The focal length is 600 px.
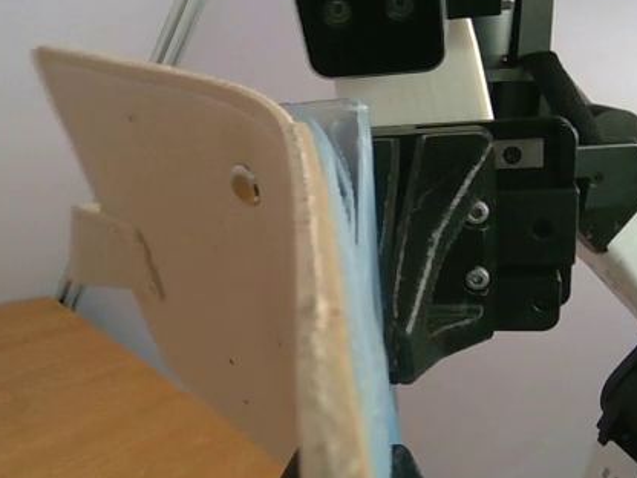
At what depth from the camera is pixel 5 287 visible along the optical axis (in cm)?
87.6

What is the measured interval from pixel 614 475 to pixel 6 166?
758mm

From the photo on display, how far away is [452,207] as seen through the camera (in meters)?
0.158

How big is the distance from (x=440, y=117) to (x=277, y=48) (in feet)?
2.344

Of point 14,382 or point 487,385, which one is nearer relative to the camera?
point 14,382

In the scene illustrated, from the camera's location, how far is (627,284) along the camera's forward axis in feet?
1.070

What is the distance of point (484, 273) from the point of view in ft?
0.595

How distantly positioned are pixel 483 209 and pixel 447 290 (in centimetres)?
2.7

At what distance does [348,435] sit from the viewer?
71mm

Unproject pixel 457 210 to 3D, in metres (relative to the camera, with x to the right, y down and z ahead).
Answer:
(0.037, -0.007, 0.159)

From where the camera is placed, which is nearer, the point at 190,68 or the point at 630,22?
the point at 630,22

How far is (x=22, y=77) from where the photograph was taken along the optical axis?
0.736m

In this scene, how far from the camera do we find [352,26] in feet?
0.580

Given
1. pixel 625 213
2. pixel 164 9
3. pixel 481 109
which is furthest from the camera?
pixel 164 9

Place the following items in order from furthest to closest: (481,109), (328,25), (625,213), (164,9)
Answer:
1. (164,9)
2. (625,213)
3. (481,109)
4. (328,25)

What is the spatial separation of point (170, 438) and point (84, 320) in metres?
0.282

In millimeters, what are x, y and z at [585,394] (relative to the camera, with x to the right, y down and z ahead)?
(345, 201, 748)

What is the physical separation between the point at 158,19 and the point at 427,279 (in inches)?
33.37

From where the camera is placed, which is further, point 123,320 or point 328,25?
point 123,320

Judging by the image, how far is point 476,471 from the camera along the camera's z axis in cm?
79.8

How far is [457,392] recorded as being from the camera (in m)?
0.801

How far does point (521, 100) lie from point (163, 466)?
24.47 inches

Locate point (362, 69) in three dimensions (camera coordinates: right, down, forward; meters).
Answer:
(0.014, -0.052, 0.185)
